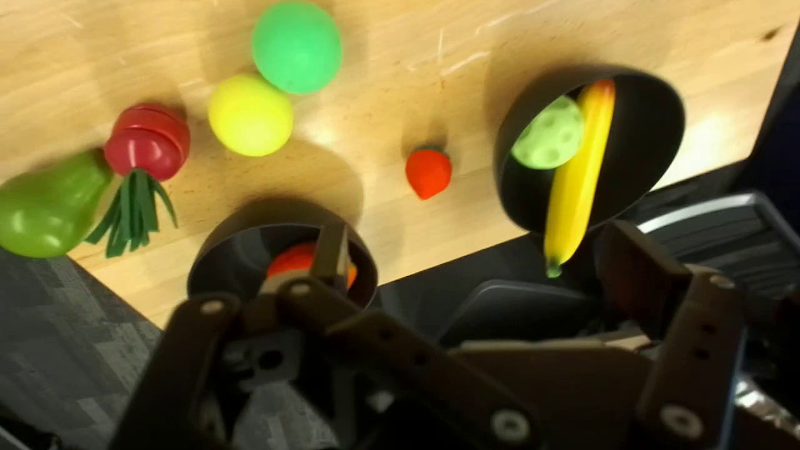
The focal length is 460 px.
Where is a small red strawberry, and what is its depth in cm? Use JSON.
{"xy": [429, 173], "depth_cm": 40.1}
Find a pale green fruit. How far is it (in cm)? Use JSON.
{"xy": [549, 134], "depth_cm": 35.3}
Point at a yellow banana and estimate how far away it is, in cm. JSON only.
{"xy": [578, 181], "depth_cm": 40.1}
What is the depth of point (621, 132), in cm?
43.7
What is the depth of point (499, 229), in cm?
51.4
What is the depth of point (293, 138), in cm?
38.7
